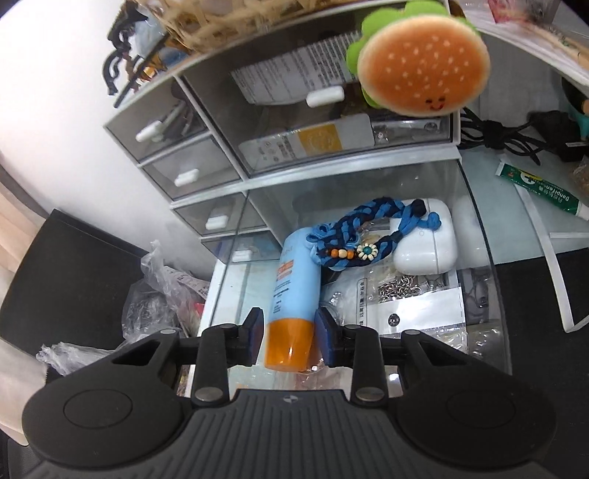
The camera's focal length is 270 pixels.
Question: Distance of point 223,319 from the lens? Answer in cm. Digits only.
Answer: 24.0

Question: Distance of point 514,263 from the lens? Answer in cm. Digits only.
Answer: 16.1

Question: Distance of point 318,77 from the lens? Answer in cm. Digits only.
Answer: 11.9

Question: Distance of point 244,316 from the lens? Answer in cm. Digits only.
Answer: 23.5

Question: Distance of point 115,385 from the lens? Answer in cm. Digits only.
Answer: 5.1

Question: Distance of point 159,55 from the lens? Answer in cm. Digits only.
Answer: 14.2

